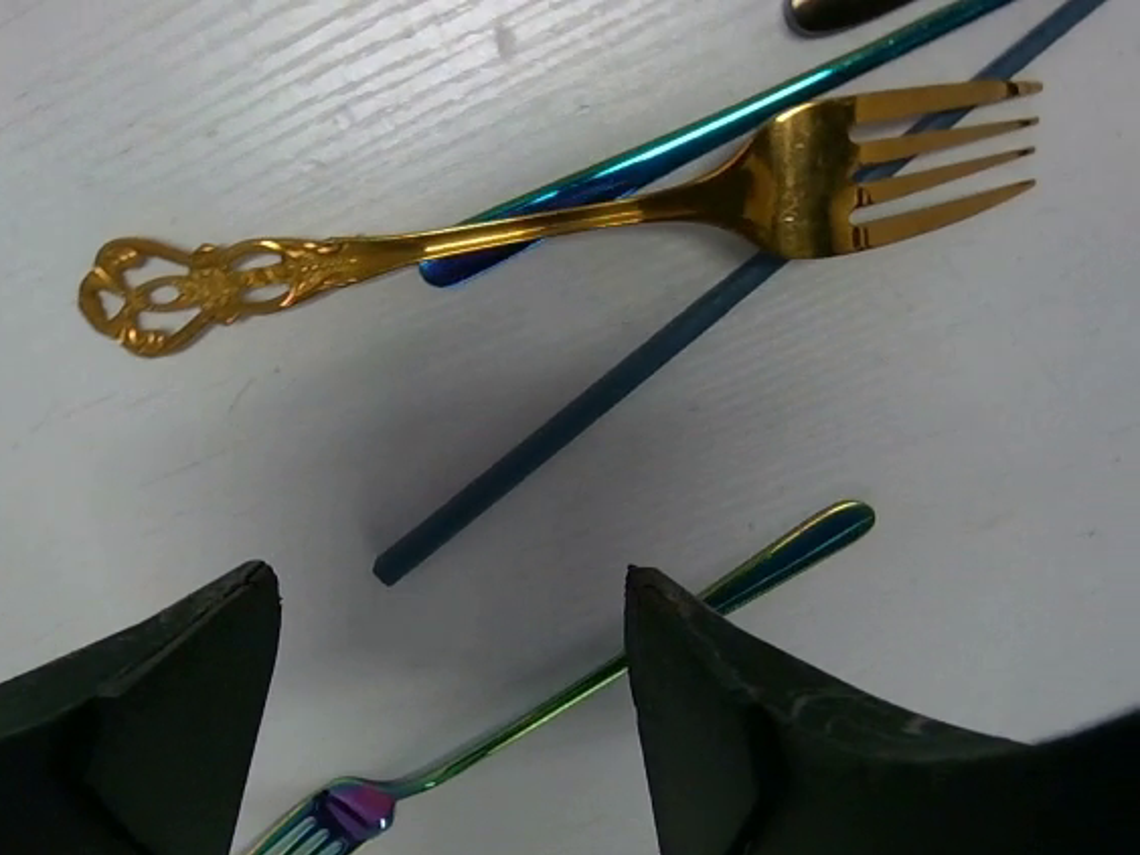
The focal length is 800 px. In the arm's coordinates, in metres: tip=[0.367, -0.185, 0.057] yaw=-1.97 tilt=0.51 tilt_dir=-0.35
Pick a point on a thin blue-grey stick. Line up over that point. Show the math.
Thin blue-grey stick: at (448, 515)
Where the gripper would land: (461, 491)
Error right in the image ~ -0.004 m
Error up in the image ~ -0.006 m
Image right, in the arm's axes = (cos(yaw), sin(yaw)) = (cos(-1.97), sin(-1.97)) = (-0.389, -0.921)
Image up, in the arm's axes = (-sin(yaw), cos(yaw)) = (0.921, -0.389)
Move = error right * image right + error up * image up = -0.004 * (-0.389, -0.921) + (-0.006) * (0.921, -0.389) = (-0.004, 0.006) m
Target = tip + move = (0.367, -0.185) + (-0.004, 0.006) = (0.363, -0.179) m
Distance to move = sqrt((-0.004)**2 + 0.006**2) = 0.007 m
Lined up before the move (within 0.02 m)? 0.007 < 0.02, so yes
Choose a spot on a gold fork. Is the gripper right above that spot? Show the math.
Gold fork: at (786, 193)
Where the gripper would land: (461, 491)
Error right in the image ~ 0.060 m
Error up in the image ~ 0.069 m
Image right, in the arm's axes = (cos(yaw), sin(yaw)) = (cos(-1.97), sin(-1.97)) = (-0.389, -0.921)
Image up, in the arm's axes = (-sin(yaw), cos(yaw)) = (0.921, -0.389)
Move = error right * image right + error up * image up = 0.060 * (-0.389, -0.921) + 0.069 * (0.921, -0.389) = (0.040, -0.082) m
Target = tip + move = (0.367, -0.185) + (0.040, -0.082) = (0.407, -0.267) m
Distance to move = sqrt(0.040**2 + (-0.082)**2) = 0.091 m
Lined up (within 0.02 m)? 0.091 >= 0.02, so no
